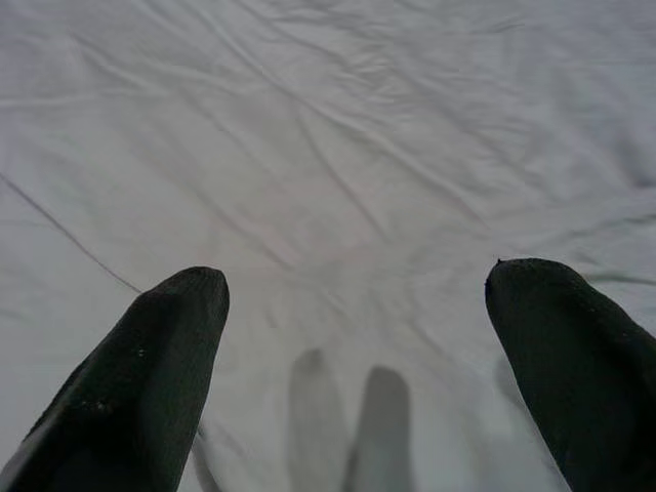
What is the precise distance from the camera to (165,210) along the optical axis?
0.224 meters

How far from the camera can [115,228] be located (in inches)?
8.45

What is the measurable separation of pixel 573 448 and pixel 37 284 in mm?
219

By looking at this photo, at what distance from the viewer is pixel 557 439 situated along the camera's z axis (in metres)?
0.074

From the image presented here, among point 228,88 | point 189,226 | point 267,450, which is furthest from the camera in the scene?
point 228,88

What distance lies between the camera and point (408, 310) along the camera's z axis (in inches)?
8.45

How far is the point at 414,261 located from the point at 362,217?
39 millimetres

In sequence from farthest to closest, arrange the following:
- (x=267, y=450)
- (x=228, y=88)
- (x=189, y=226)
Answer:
(x=228, y=88) → (x=189, y=226) → (x=267, y=450)

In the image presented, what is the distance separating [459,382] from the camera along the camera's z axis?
189 mm

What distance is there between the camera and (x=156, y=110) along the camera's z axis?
0.257 metres

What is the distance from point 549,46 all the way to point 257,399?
364 mm

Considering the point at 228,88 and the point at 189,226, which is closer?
the point at 189,226

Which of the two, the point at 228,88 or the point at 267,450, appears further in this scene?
the point at 228,88

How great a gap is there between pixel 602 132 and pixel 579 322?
30.4 centimetres

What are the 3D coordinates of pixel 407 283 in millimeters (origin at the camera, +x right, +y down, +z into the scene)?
(41, 21, 224)

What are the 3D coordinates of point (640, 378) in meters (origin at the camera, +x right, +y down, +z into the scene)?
(0.043, 0.019, 0.058)

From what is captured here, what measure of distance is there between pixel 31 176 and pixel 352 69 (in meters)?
0.217

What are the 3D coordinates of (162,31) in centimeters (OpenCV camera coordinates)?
(-11.9, -15.0, 29.2)

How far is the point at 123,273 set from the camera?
204 mm

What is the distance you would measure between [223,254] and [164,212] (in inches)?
1.61

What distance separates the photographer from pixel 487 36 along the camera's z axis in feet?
1.149

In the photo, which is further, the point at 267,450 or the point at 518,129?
the point at 518,129

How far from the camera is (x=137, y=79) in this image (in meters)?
0.267
